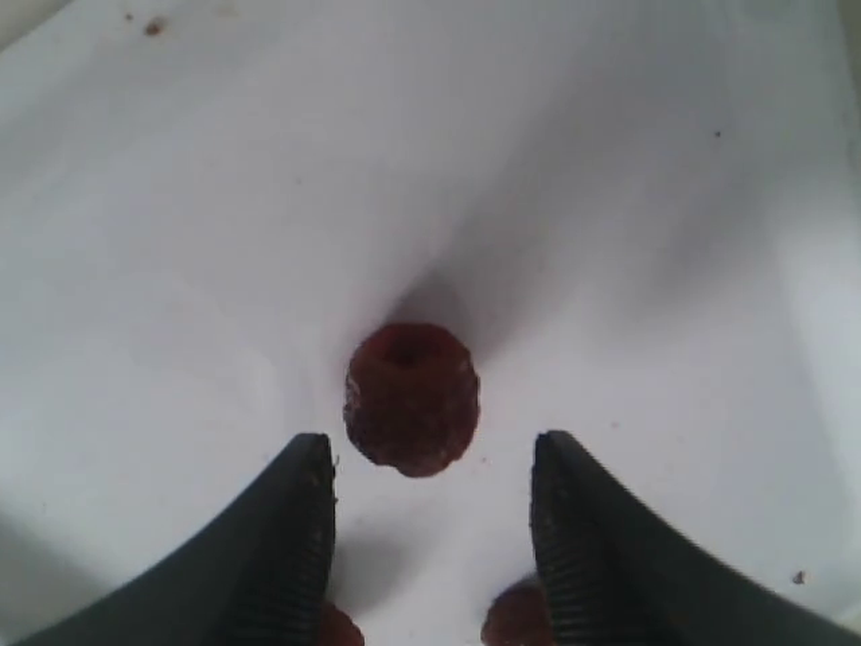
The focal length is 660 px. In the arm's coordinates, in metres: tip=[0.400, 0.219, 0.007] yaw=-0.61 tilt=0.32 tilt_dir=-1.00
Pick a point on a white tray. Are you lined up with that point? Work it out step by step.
White tray: at (606, 187)
Going straight down, the gripper lands at: (433, 474)
Error right in the image ≈ 0.042 m
Error up in the image ≈ 0.045 m
Image right, in the arm's axes = (cos(yaw), sin(yaw)) = (cos(-0.61), sin(-0.61)) = (0.820, -0.573)
Image up, in the arm's axes = (-sin(yaw), cos(yaw)) = (0.573, 0.820)
Move = error right · image right + error up · image up = 0.042 · (0.820, -0.573) + 0.045 · (0.573, 0.820) = (0.060, 0.013) m
Target = tip + move = (0.400, 0.219) + (0.060, 0.013) = (0.460, 0.232) m
Distance to move = √(0.060² + 0.013²) = 0.061 m
Lined up (within 0.02 m)? 0.061 ≥ 0.02, so no
